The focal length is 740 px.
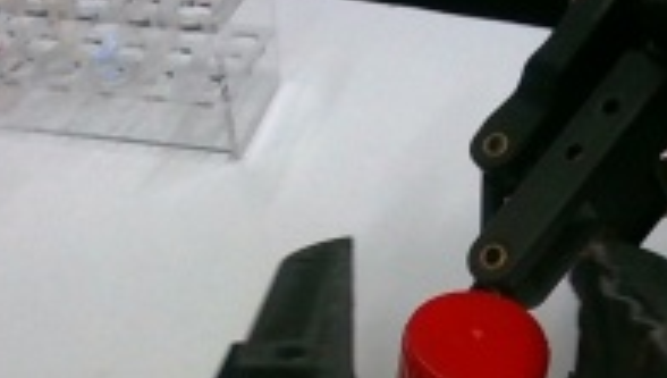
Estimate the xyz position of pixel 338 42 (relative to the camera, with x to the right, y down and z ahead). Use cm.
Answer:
(0.5, -8.9, 47.2)

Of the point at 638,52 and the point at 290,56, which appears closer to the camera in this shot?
the point at 638,52

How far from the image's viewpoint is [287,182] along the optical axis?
36.0 centimetres

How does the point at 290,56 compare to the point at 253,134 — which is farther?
the point at 290,56

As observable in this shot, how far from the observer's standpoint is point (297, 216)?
34.0 cm

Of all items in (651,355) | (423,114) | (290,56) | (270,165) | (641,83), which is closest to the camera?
(651,355)

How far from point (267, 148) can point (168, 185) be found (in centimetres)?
5.3

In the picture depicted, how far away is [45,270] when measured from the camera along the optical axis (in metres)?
0.317

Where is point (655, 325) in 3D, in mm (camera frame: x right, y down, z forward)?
(35, 15, 76)

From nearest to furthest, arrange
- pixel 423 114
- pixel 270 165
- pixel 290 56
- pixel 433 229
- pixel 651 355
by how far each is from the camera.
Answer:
pixel 651 355, pixel 433 229, pixel 270 165, pixel 423 114, pixel 290 56

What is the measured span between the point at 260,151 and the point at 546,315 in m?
0.169

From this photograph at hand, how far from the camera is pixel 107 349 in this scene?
0.925 ft

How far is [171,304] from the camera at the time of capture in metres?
0.299

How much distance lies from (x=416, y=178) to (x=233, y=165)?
0.296 feet

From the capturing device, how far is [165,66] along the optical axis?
1.164 ft

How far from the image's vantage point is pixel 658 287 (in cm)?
8.3

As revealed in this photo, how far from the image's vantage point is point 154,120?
393mm

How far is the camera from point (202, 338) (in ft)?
0.932

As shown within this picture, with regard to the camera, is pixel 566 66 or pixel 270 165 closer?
pixel 566 66

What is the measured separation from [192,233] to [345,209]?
69 mm

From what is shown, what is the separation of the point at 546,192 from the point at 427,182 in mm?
221

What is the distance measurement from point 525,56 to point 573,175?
1.098ft

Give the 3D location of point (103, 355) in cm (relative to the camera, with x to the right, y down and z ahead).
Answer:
(-8.5, 6.3, 27.9)
